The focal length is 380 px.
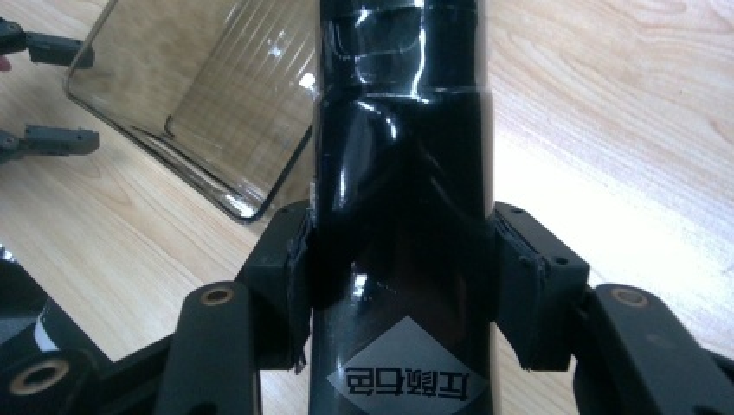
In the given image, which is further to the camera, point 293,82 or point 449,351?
point 293,82

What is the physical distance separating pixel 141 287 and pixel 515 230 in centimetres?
28.1

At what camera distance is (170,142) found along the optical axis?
28.1 centimetres

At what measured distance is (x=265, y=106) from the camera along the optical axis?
0.27 metres

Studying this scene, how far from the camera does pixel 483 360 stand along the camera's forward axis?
0.08 metres

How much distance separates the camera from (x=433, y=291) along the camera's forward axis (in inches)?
3.00

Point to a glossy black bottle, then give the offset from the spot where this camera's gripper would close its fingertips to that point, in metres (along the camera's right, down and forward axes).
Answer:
(400, 173), offset (-0.002, -0.013, -0.038)

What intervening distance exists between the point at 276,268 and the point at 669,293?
21.3 centimetres

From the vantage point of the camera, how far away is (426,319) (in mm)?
76

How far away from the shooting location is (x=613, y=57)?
21.2 centimetres

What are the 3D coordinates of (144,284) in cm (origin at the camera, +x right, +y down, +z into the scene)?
(-16.2, 5.7, 27.4)

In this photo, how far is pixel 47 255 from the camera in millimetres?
301

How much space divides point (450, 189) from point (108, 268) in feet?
0.99

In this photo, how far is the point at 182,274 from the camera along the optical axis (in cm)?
26.7

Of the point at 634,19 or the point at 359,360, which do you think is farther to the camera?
the point at 634,19

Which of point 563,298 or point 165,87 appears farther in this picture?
point 165,87

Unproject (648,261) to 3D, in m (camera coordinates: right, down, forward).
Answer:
(0.147, 0.029, 0.195)

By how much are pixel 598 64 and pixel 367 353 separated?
221 mm
